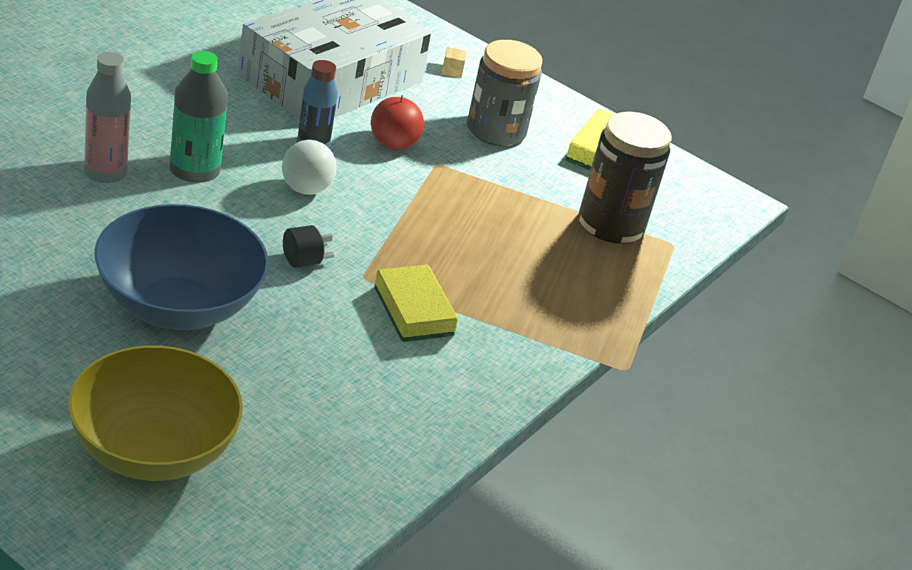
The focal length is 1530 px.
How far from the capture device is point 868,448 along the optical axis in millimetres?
2702

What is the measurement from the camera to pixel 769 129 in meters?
3.504

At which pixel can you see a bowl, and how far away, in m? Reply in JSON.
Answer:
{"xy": [180, 265], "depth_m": 1.731}

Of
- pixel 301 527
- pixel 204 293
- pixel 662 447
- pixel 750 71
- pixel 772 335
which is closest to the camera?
pixel 301 527

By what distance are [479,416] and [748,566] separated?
95.4 cm

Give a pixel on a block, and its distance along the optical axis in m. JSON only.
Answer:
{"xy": [454, 62], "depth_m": 2.160}

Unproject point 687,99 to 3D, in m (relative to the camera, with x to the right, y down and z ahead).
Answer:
(0.534, -0.429, 3.543)

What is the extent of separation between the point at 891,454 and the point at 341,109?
4.101ft

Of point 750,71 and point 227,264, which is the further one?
point 750,71

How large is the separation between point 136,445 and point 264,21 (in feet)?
2.418

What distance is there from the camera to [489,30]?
3632mm

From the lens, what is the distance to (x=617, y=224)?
190.4cm

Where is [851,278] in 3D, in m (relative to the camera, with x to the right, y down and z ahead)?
(0.796, -0.012, 3.089)

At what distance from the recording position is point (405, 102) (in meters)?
1.978

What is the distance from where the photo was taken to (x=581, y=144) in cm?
203.9

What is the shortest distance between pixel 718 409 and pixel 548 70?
1115 millimetres

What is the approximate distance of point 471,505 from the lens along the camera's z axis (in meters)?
2.426

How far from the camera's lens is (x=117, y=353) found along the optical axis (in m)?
1.528

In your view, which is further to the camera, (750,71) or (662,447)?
(750,71)
